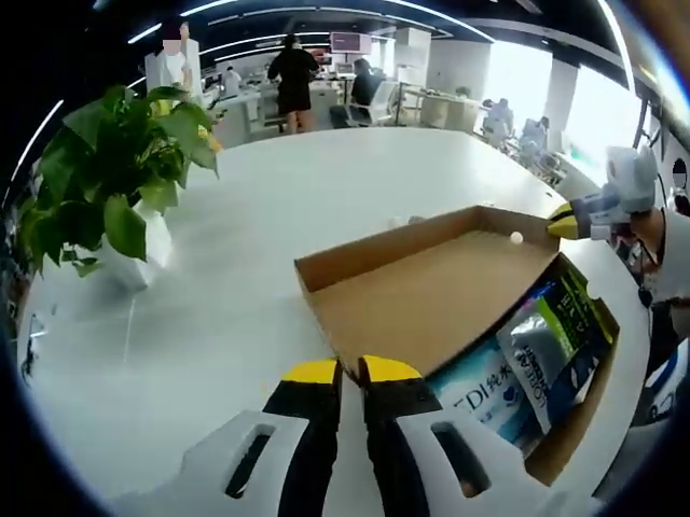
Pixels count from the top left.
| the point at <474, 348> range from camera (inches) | 7.2 |
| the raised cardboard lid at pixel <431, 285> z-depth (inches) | 8.6 |
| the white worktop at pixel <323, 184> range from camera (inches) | 17.4 |
